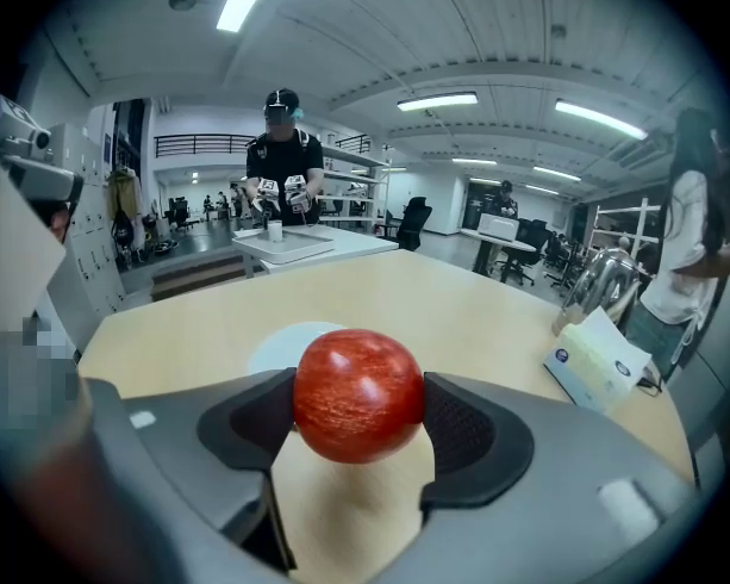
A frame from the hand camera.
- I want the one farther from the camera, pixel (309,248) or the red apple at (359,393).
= pixel (309,248)
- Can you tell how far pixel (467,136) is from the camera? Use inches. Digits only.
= 111.4
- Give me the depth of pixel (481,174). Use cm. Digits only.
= 453.8
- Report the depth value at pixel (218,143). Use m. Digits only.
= 4.141
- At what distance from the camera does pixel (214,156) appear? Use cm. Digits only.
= 431.2
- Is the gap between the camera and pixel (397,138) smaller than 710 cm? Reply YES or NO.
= YES
